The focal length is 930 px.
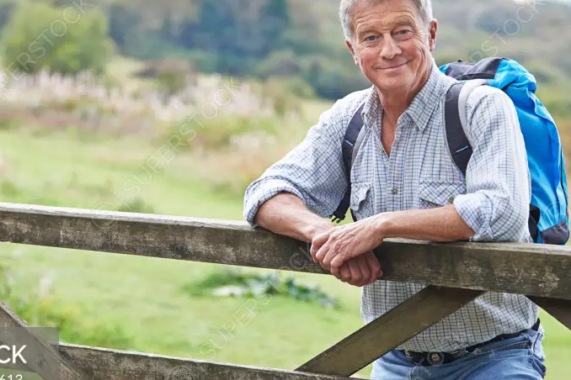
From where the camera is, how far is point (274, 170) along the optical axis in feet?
9.86

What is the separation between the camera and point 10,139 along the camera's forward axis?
14086 millimetres

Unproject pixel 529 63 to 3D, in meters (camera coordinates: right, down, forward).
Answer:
(3.94, -2.05, 15.25)

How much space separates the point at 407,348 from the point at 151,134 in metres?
11.2

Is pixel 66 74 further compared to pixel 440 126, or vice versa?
pixel 66 74

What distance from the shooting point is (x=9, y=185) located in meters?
10.8

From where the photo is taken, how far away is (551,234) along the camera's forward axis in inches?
112

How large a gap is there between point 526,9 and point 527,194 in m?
14.8

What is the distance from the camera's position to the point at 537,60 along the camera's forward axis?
606 inches

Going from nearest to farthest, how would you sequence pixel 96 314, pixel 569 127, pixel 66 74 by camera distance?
pixel 96 314, pixel 569 127, pixel 66 74

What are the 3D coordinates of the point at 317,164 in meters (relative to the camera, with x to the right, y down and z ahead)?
(0.10, -0.08, 3.02)

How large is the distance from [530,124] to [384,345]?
0.79 m

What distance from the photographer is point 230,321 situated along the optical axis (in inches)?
299

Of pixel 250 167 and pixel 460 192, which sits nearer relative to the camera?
pixel 460 192

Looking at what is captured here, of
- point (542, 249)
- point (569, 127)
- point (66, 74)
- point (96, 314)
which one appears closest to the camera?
point (542, 249)

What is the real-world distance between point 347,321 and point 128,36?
11.8 m

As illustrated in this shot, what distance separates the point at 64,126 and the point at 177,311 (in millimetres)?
7039

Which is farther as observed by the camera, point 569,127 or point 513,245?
point 569,127

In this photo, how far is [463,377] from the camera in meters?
2.92

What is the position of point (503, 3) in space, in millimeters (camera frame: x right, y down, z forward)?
(3945, -3386, 17061)

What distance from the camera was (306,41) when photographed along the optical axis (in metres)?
17.7

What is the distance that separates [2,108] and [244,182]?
18.2 feet

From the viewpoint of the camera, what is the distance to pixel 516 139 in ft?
8.68
